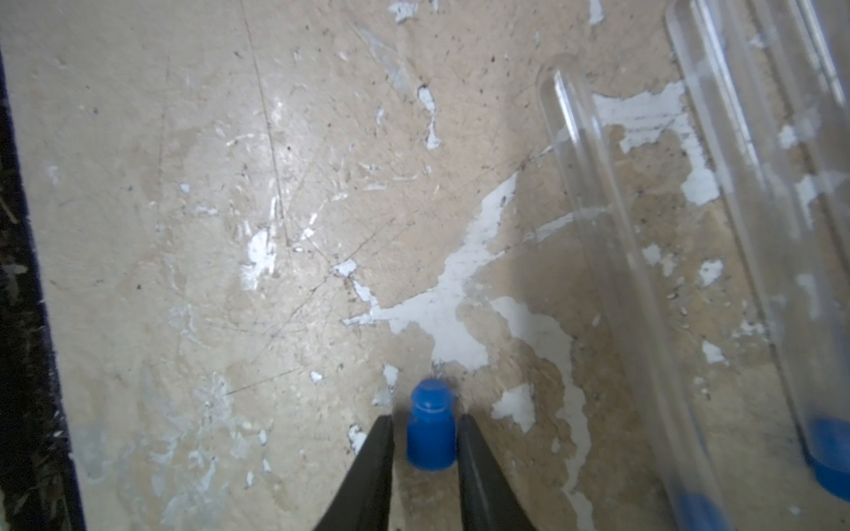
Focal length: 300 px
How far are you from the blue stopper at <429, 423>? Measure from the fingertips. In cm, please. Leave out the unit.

0.8

